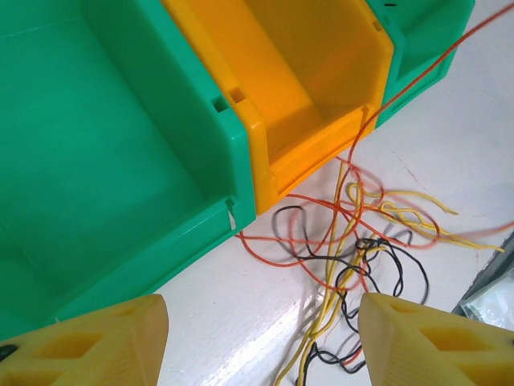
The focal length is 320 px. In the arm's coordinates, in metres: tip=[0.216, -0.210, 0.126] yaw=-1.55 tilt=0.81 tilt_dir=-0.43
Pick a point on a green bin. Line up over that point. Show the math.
Green bin: pixel (104, 161)
Spot straight below the gripper: (187, 294)
Gap right in the image ~ -0.053 m
Gap up in the image ~ 0.076 m
Image right, in the arm's axes = (cos(yaw), sin(yaw)) = (cos(-1.55), sin(-1.55)) = (0.021, -1.000)
Image up, in the arm's axes = (-sin(yaw), cos(yaw)) = (1.000, 0.021)
Move = gap right * image right + gap up * image up = -0.053 * (0.021, -1.000) + 0.076 * (1.000, 0.021) = (0.075, 0.055) m
Goal = tip + move = (0.216, -0.210) + (0.075, 0.055) = (0.291, -0.155) m
Length of the move = sqrt(0.075**2 + 0.055**2) = 0.093 m
Already lined up (within 0.02 m)? 0.093 >= 0.02, so no
